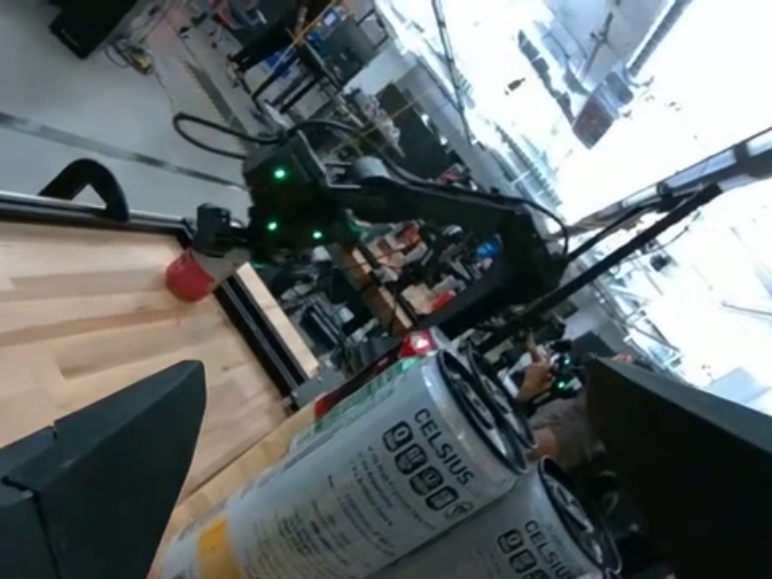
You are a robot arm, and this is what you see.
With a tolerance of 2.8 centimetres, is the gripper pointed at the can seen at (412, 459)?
No.

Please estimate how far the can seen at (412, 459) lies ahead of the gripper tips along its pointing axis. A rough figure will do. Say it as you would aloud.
Five centimetres.

